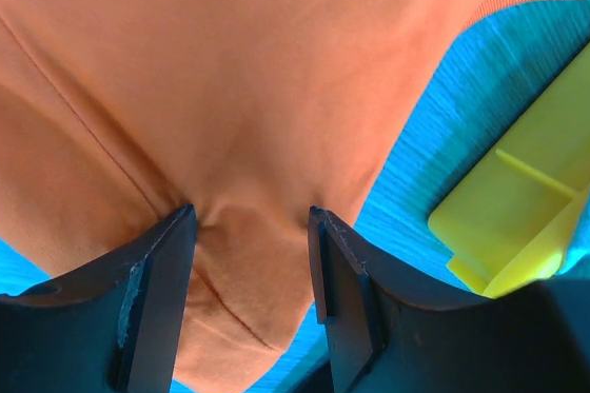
If you faced the camera, which of your ears, left or right, would be nearer to the orange cloth at (x=123, y=69)?

right

Would you be wrong to say the yellow bin at (x=507, y=221) is in neither the centre nor the right of the picture?

yes

Would the orange cloth at (x=123, y=69) appear on the right or left if this photo were shown unmirrored?

left

